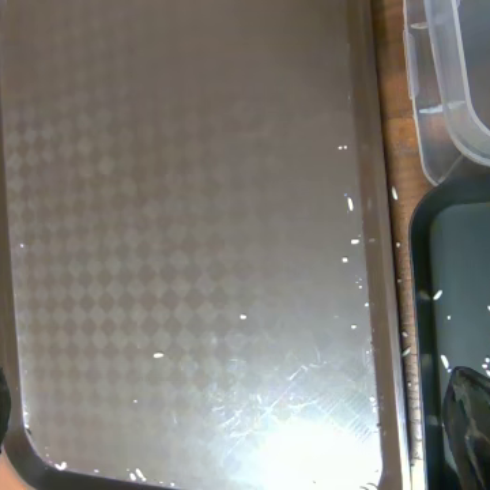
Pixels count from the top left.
[request] Which is closest to the gripper fingers — the black tray located at column 486, row 244 or the brown serving tray located at column 177, row 129?
1: the black tray
2: the brown serving tray
[reply] 1
